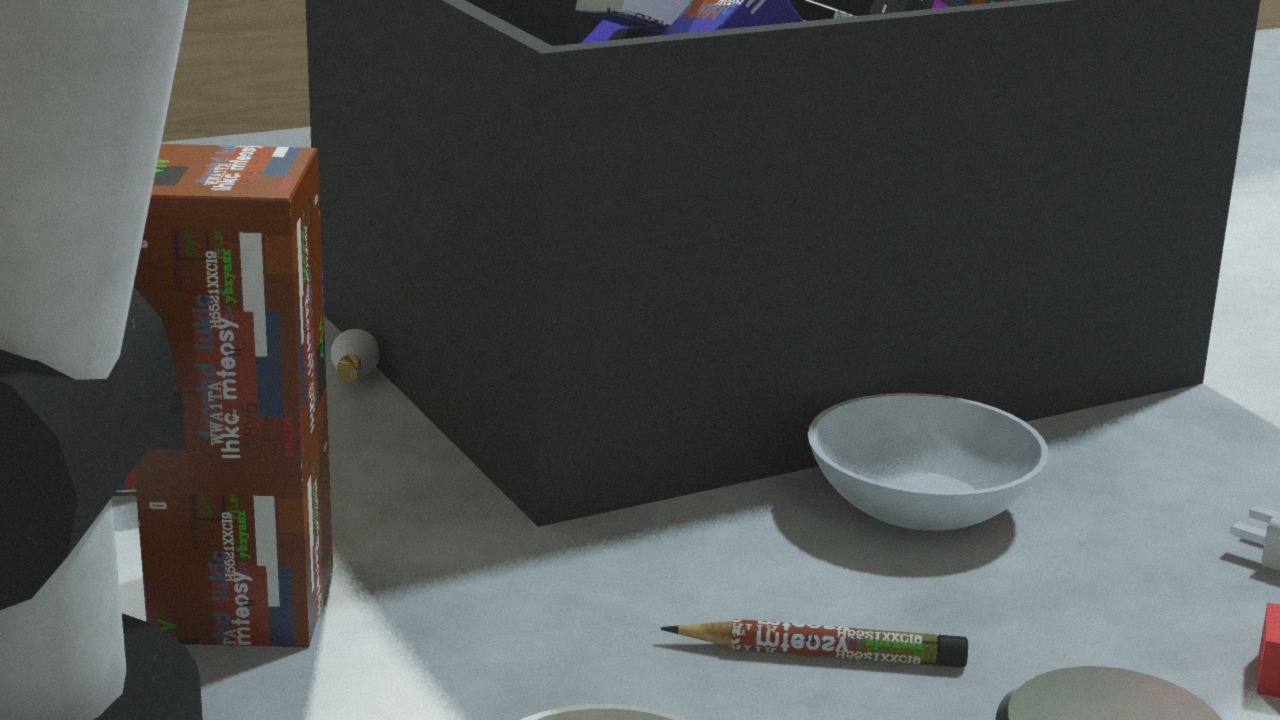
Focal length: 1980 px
**From where this photo was taken, how far away is the bowl at column 926, row 458?
(A) 230 cm
(B) 149 cm
(C) 96 cm
(D) 355 cm**
C

**In this image, is the marker at column 831, row 641 over 100 cm away from the camera?
(A) Yes
(B) No**
B

**what is distance of the box at column 237, row 398 to the camera
(A) 142 cm
(B) 265 cm
(C) 76 cm**
C

**How far does the bowl at column 926, row 458 sit from the bulb at column 354, row 354?
(A) 62 cm
(B) 30 cm**
B

**Compared with the spot at pixel column 605, row 48, is the bulb at column 354, row 354 closer to the camera?
(A) No
(B) Yes**
A

